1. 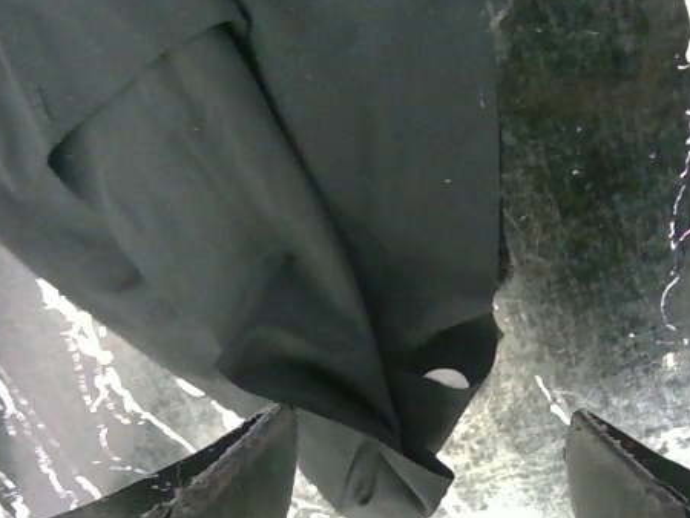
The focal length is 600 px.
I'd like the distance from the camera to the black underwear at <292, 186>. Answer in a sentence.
The black underwear at <292, 186> lies at roughly 148 mm from the camera.
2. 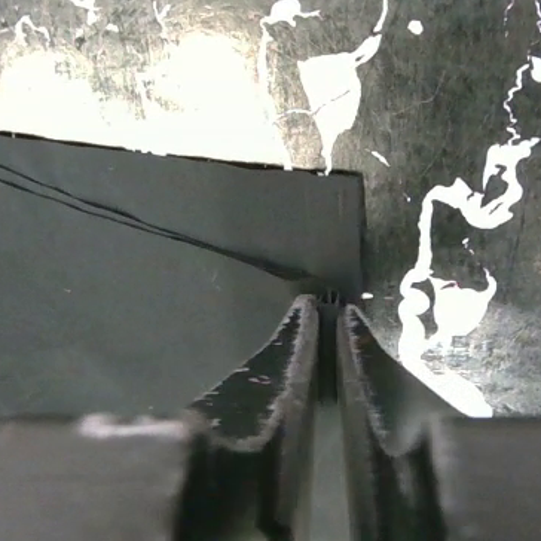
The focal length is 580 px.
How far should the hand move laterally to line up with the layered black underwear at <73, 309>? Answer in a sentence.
I need to move sideways to line up with the layered black underwear at <73, 309>, and the move is 73 mm left.
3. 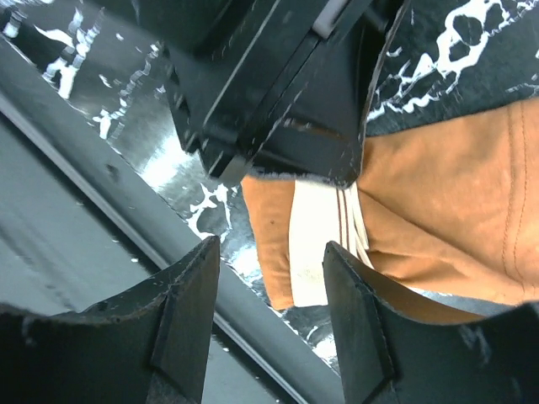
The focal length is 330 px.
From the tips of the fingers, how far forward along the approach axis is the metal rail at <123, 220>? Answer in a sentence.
For the fingertips to be even with the metal rail at <123, 220>, the arm must advance 54 mm.
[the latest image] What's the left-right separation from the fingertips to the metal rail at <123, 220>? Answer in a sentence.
Taken left-right from the claw, the metal rail at <123, 220> is located 99 mm left.
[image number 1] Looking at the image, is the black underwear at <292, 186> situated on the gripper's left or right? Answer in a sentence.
To center on the black underwear at <292, 186>, the arm must translate left.
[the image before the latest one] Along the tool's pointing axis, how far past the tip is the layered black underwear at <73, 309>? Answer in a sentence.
Ignoring sideways offset, the layered black underwear at <73, 309> is ahead of the fingertips along the gripper's axis by 12 mm.
